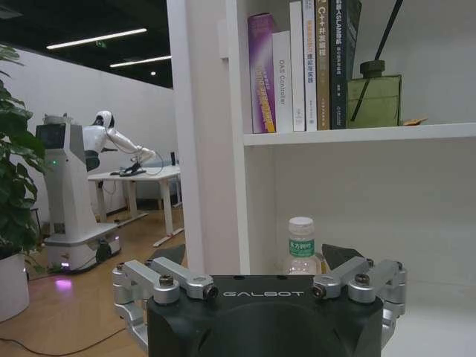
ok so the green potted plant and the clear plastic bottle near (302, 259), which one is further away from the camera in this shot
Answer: the green potted plant
